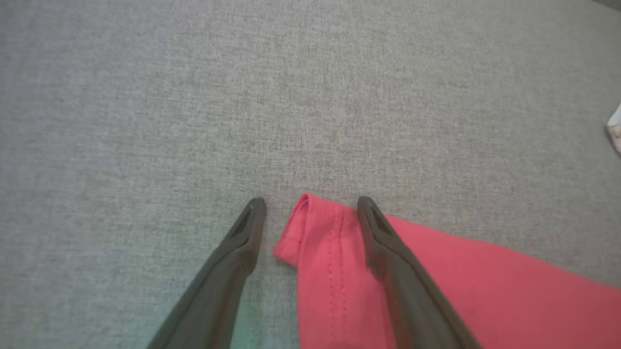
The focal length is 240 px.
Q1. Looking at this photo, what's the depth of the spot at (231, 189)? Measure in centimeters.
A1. around 9.8 cm

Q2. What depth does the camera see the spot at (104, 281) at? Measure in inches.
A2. around 3.4 in

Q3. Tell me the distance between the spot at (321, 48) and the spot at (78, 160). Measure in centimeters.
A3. around 11.9 cm

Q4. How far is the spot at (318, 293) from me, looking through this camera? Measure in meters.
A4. around 0.091 m

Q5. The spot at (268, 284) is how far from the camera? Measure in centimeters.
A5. around 9.4 cm

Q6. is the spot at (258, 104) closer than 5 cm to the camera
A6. no

